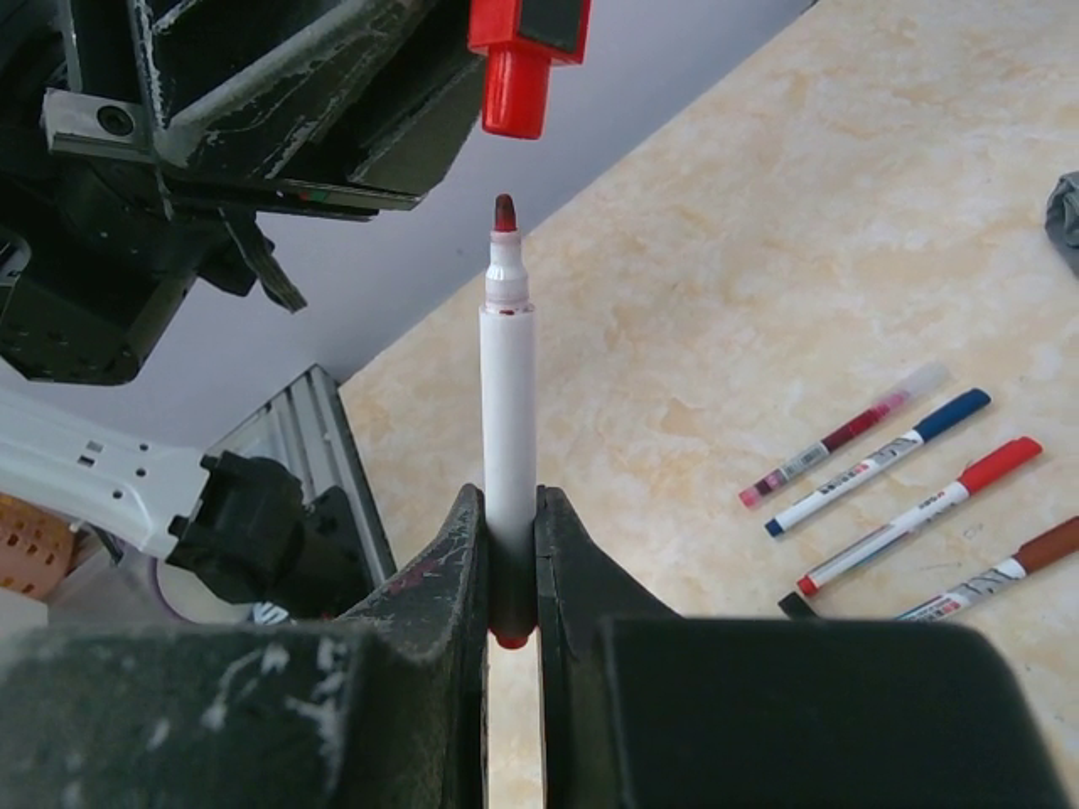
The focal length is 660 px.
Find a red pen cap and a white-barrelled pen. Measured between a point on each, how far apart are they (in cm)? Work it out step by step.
Red pen cap: at (983, 472), depth ≈ 34.0 cm
White-barrelled pen: at (508, 316), depth ≈ 10.4 cm
Difference across the image ≈ 24.1 cm
Depth difference = 34.0 - 10.4 = 23.6 cm
Straight-line distance = √(difference across the image² + depth difference²) = √(24.1² + 23.6²) = 33.7 cm
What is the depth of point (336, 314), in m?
0.74
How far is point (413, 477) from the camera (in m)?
0.57
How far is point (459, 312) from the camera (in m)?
0.68
